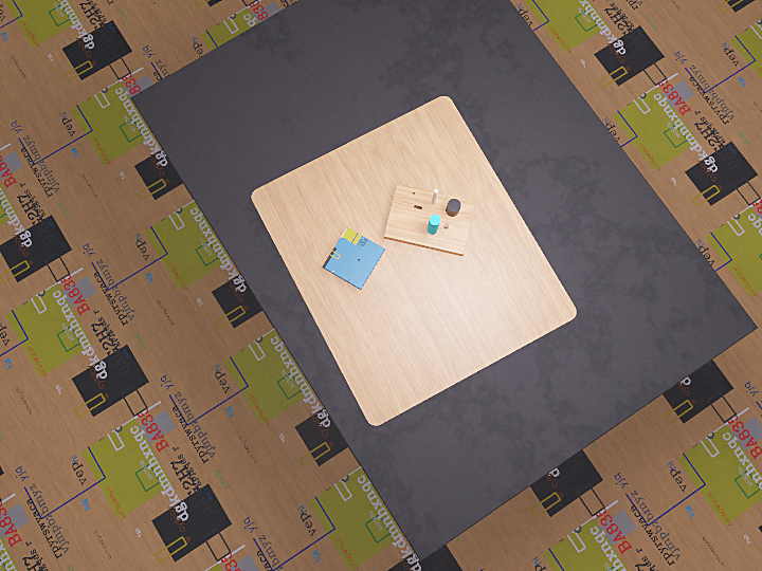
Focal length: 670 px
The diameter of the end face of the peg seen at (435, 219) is 0.7 inches.
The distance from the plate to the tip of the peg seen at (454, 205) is 1.1 inches.
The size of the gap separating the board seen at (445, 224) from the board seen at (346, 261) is 0.6 inches.
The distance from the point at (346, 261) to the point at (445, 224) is 6.6 inches.
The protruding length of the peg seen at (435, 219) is 2.2 inches.
